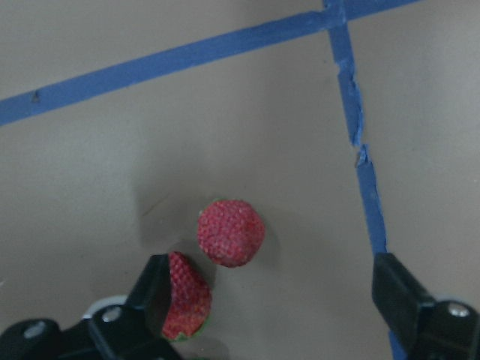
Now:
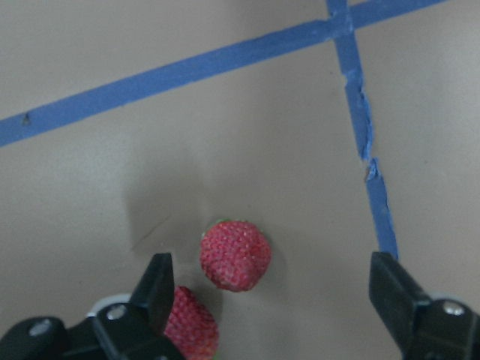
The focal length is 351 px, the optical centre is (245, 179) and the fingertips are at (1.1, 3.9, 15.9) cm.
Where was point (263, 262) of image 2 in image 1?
[258, 238]
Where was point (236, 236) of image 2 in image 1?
[232, 213]
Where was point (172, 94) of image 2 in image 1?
[175, 77]
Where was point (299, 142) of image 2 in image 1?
[294, 126]
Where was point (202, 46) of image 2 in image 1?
[204, 32]
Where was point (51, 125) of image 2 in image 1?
[59, 103]
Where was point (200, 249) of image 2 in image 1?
[198, 225]
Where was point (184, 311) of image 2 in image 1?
[179, 273]
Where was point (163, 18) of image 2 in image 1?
[168, 5]
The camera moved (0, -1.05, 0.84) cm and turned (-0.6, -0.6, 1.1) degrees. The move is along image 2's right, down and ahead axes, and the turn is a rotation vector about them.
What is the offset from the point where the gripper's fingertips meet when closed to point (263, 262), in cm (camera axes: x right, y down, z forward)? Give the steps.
Same point in image 1: (258, 238)
Lens distortion: small
Without the rotation = (258, 238) rotated by (0.6, 0.6, -1.1) degrees = (263, 234)
Parallax in y = 234 − 262 = -28 px
Pixels from centre = 234 − 179 = 55 px
Depth = (focal length × move down − pixels from centre × move ahead) / parallax = (351 × (-1.05) − 55 × 0.84) / (-28) = (-368.55 − 46.2) / (-28) = -414.75 / (-28) = 14.8 cm
Right of the camera = (x − centre x) × depth / focal length = (263 − 245) × 14.8 / 351 = 0.8 cm
Down from the camera = (y − centre y) × depth / focal length = (262 − 179) × 14.8 / 351 = 3.5 cm
Offset = (right, down, depth) − fingertips = (0.8, 3.5, 14.8) − (1.1, 3.9, 15.9) = (-0.3, -0.4, -1.1) cm
Would closing now pinch that exact spot? yes
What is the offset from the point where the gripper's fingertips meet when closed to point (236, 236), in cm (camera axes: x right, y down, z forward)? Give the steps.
Same point in image 1: (232, 213)
Lens distortion: small
Without the rotation = (232, 213) rotated by (0.6, 0.6, -1.1) degrees = (236, 209)
Parallax in y = 209 − 236 = -27 px
Pixels from centre = 209 − 179 = 30 px
Depth = (focal length × move down − pixels from centre × move ahead) / parallax = (351 × (-1.05) − 30 × 0.84) / (-27) = (-368.55 − 25.2) / (-27) = -393.75 / (-27) = 14.6 cm
Right of the camera = (x − centre x) × depth / focal length = (236 − 245) × 14.6 / 351 = -0.4 cm
Down from the camera = (y − centre y) × depth / focal length = (236 − 179) × 14.6 / 351 = 2.4 cm
Offset = (right, down, depth) − fingertips = (-0.4, 2.4, 14.6) − (1.1, 3.9, 15.9) = (-1.5, -1.5, -1.3) cm
Would closing now pinch that exact spot? maybe
